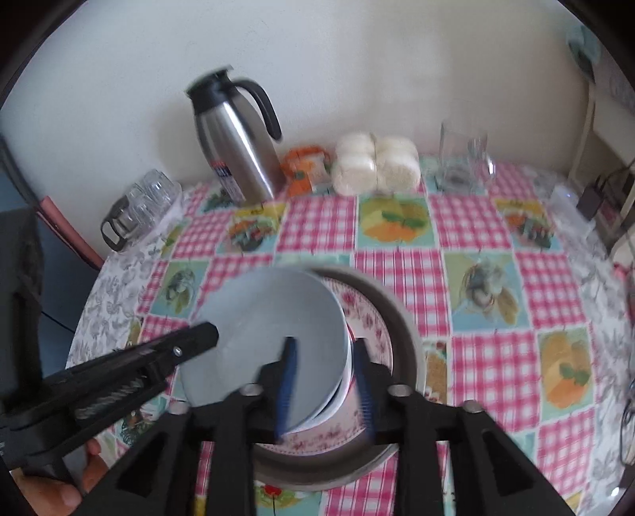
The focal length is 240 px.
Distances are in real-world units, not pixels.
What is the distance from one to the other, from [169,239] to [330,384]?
518 mm

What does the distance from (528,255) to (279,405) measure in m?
0.388

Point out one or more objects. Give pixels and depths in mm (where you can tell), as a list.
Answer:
- blue bowl [274, 318]: 167 mm
- glass mug [462, 159]
- floral plate [369, 322]: 231 mm

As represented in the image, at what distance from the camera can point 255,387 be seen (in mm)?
79

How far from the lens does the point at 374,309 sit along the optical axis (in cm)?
22.7

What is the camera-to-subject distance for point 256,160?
0.391 meters

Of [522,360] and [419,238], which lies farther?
[419,238]

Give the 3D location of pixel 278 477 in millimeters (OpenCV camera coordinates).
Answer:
(-39, 179, 164)

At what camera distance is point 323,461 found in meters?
0.180

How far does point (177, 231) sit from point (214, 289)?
22.9 cm

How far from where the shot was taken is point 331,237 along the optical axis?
365 millimetres

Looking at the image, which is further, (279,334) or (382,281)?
(382,281)

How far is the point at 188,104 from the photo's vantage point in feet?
1.338

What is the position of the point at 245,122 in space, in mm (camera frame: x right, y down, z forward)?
(-129, -265, 337)

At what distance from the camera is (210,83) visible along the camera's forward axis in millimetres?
260

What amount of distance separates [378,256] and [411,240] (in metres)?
0.056

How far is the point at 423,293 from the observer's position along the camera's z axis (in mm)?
287
